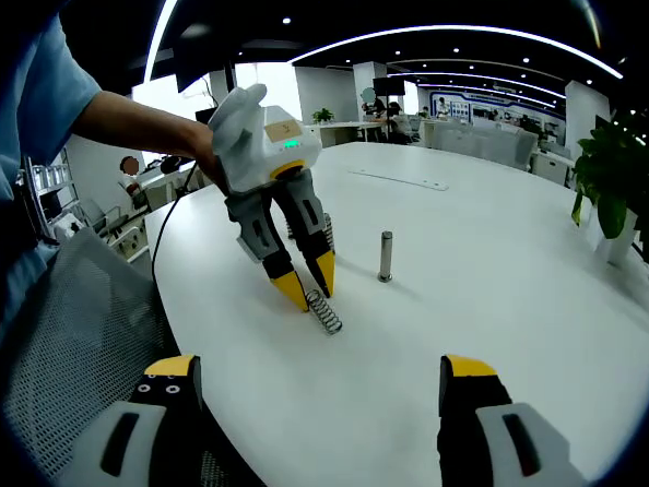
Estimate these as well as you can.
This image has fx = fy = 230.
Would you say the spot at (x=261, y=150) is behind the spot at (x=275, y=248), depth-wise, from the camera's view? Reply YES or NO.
NO

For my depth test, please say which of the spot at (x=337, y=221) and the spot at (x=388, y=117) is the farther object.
spot at (x=388, y=117)

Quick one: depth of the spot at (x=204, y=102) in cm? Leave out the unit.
342.0

